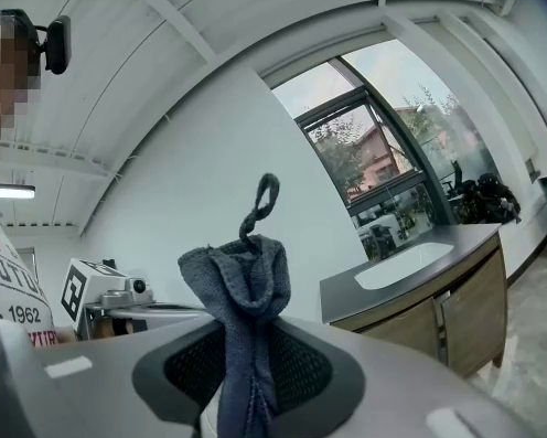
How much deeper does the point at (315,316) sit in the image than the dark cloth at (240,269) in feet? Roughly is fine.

3 feet.

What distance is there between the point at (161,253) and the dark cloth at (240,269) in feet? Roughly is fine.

6 feet.

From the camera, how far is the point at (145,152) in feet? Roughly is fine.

5 feet.

